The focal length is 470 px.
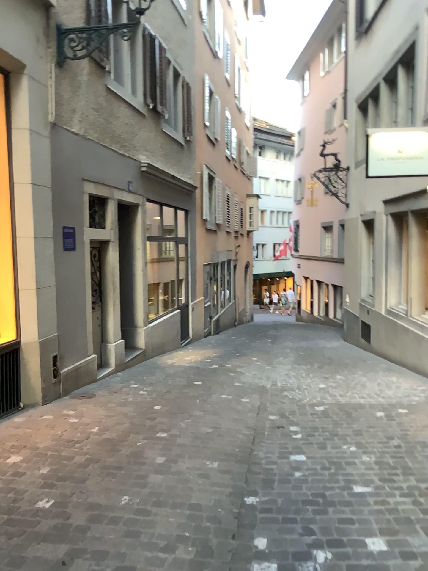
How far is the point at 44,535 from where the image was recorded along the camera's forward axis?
241 centimetres

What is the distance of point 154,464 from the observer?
132 inches

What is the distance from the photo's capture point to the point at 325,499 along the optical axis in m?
2.86

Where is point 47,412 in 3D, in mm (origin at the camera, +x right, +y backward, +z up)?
(-1583, -4496, -1269)

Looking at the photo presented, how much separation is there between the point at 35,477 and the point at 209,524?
1247 mm

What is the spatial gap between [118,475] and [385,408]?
287cm

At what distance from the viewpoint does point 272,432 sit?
411 cm

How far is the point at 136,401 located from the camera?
16.2 ft

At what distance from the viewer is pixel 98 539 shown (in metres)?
2.38

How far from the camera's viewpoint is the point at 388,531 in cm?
250

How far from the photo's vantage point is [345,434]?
4000mm

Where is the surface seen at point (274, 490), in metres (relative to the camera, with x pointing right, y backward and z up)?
(0.39, -2.99, -1.34)

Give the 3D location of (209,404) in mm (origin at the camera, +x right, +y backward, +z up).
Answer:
(-37, -4984, -1313)

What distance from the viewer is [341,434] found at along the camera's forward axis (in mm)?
4004
